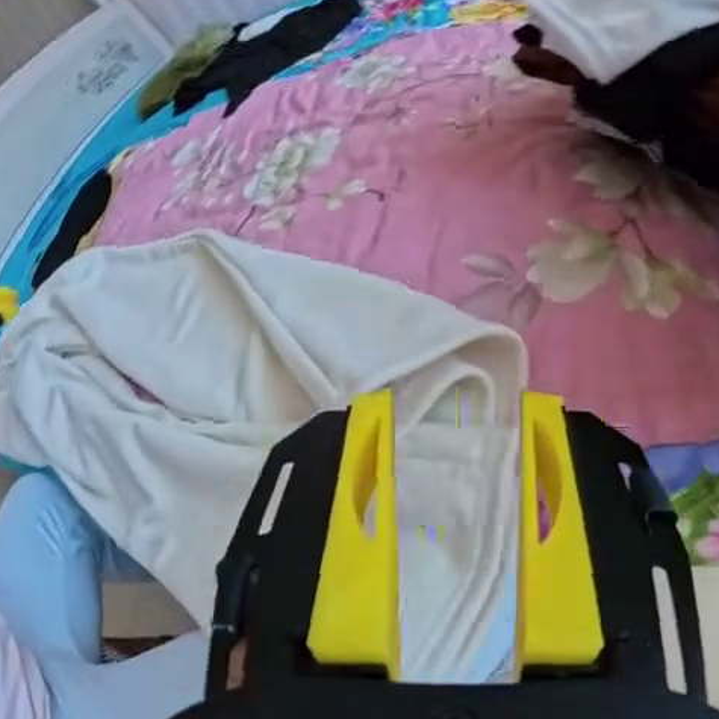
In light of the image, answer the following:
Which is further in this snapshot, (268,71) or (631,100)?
(268,71)

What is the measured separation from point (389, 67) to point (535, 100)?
11.22 inches

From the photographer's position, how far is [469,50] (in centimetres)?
56.6

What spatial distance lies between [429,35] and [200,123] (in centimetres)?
51.5

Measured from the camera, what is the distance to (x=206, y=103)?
3.126 feet

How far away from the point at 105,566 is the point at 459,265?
68.2 centimetres

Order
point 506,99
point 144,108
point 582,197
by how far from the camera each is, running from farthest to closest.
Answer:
point 144,108, point 506,99, point 582,197

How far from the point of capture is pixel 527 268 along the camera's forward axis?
1.072 ft

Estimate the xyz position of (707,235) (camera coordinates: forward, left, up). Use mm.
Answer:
(263, -278, 112)

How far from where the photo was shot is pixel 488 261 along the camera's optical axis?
0.346m

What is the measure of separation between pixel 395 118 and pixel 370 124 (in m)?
0.039

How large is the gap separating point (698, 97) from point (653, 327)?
0.587ft

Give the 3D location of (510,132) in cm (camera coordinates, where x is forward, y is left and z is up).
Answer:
(42.5, -15.8, 26.2)

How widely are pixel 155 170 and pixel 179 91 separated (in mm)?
421

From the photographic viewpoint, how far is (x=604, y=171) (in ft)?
1.119

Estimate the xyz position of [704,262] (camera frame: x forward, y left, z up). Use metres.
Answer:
(0.254, -0.263, 0.084)

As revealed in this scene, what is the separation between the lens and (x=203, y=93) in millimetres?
1001

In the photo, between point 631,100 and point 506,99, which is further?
point 506,99

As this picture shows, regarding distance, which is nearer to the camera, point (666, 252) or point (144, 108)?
point (666, 252)

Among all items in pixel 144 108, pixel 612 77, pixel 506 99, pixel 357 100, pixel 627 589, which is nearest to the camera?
pixel 627 589

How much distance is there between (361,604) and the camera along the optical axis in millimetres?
64

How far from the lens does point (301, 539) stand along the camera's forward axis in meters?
0.077

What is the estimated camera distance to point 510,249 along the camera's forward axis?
34.2 centimetres
